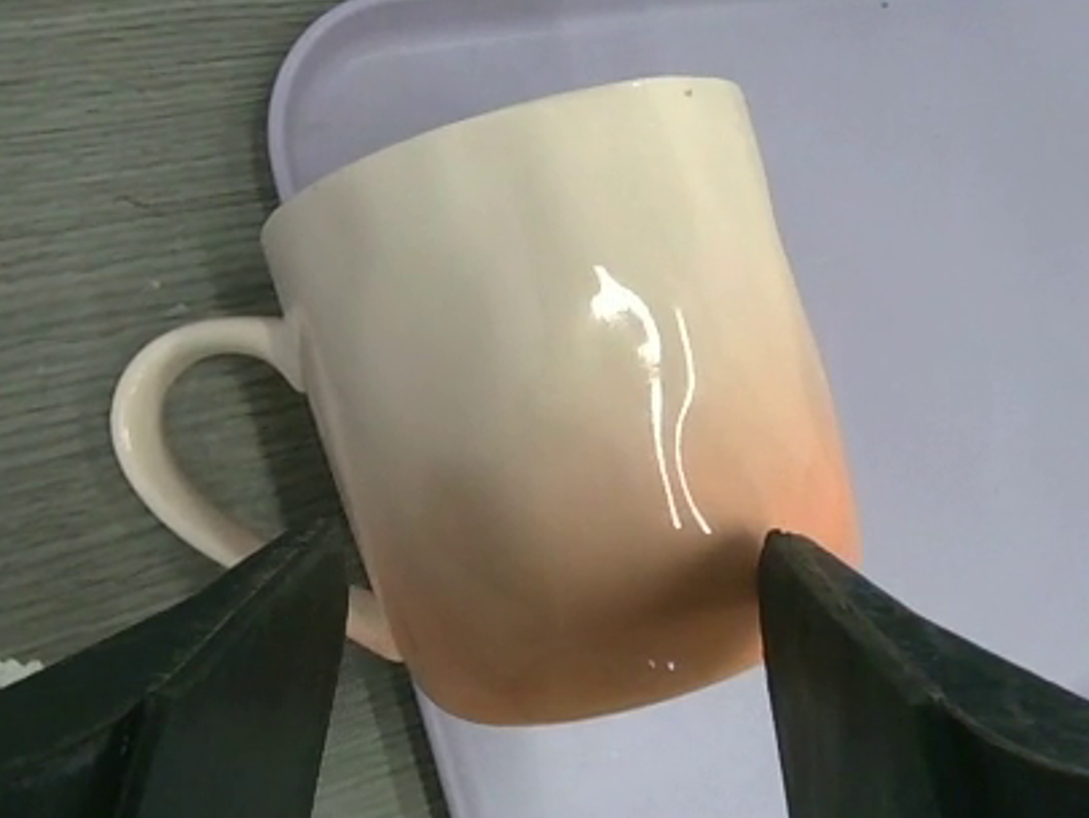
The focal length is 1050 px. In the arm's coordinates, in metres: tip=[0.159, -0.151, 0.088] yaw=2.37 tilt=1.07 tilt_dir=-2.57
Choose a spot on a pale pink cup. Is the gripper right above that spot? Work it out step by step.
Pale pink cup: pixel (537, 371)
Going straight down, the gripper lands at: (548, 546)
Gap right in the image ~ -0.007 m
Gap up in the image ~ 0.023 m
Image right, in the arm's axes = (cos(yaw), sin(yaw)) = (cos(2.37), sin(2.37)) = (-0.717, 0.697)
Image up, in the arm's axes = (-sin(yaw), cos(yaw)) = (-0.697, -0.717)
Move = gap right * image right + gap up * image up = -0.007 * (-0.717, 0.697) + 0.023 * (-0.697, -0.717) = (-0.011, -0.021) m
Target = tip + move = (0.159, -0.151) + (-0.011, -0.021) = (0.148, -0.172) m
Length of the move = sqrt((-0.011)**2 + (-0.021)**2) = 0.024 m
Lined up (within 0.02 m)? 0.024 >= 0.02, so no
